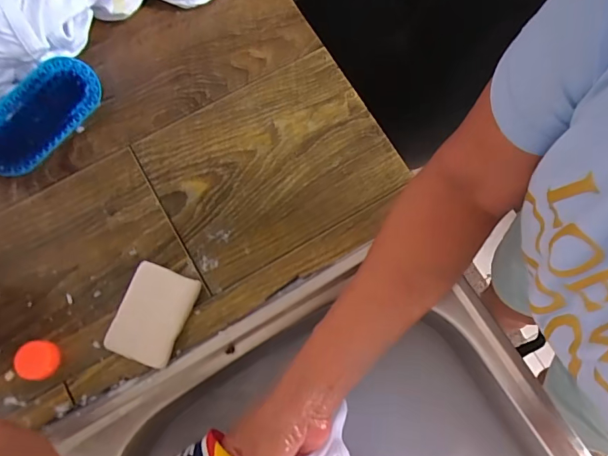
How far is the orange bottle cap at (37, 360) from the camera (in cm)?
35.7
